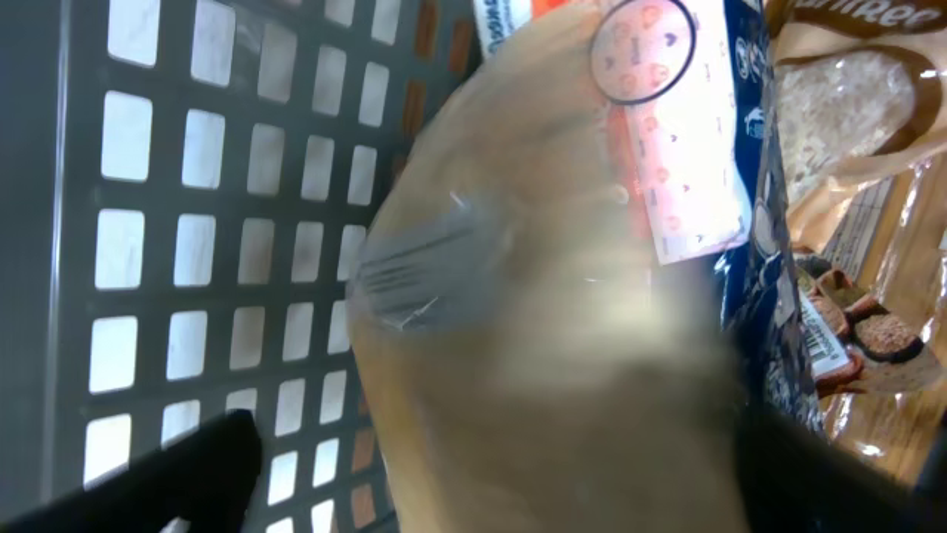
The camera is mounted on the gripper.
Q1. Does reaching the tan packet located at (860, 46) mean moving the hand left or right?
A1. right

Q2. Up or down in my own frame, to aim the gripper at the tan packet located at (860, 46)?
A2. up

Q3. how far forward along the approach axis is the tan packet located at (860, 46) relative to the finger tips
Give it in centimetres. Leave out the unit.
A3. 9.9

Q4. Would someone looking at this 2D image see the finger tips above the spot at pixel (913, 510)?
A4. yes

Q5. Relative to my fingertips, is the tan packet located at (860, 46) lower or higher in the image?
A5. higher

